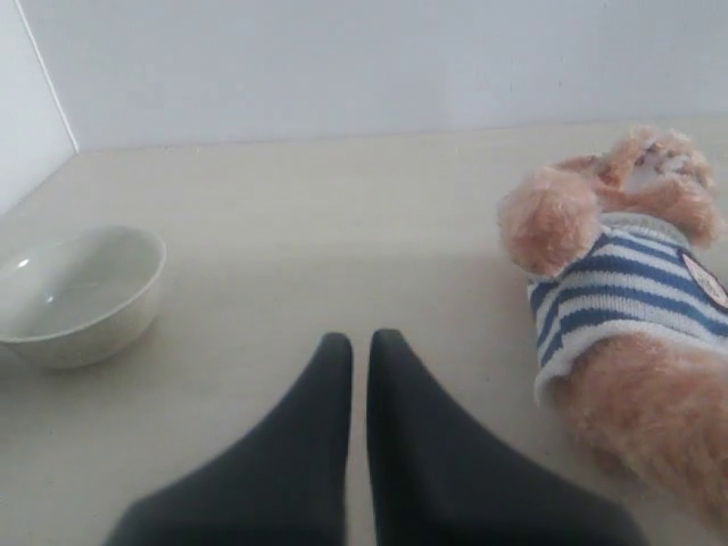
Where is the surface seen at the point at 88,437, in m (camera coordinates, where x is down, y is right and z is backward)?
(0.114, -0.164, -0.340)

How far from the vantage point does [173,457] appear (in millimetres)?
322

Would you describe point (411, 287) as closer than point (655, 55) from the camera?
Yes

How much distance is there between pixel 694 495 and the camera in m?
0.208

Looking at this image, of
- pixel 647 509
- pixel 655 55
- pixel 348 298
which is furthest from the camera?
pixel 655 55

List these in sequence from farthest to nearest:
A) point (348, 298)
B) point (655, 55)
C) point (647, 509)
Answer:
point (655, 55)
point (348, 298)
point (647, 509)

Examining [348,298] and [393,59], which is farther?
[393,59]

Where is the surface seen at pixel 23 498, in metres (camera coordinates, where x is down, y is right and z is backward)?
(0.137, -0.185, -0.309)

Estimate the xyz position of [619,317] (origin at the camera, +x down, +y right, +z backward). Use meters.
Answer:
(0.032, 0.118, -0.259)

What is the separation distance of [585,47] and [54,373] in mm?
585

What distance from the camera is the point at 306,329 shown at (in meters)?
0.402

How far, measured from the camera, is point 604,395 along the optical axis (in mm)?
249

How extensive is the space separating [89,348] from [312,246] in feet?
0.637

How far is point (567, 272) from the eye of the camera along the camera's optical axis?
0.942ft

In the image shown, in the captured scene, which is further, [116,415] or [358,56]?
[358,56]

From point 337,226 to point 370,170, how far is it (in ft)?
0.384

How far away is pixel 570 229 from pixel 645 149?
0.419 ft

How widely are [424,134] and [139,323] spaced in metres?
0.409

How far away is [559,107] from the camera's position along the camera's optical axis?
0.647 meters

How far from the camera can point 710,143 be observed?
0.584m

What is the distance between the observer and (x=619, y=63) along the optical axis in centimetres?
61.5

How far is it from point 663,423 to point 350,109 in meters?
0.513

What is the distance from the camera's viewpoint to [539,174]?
26.5cm
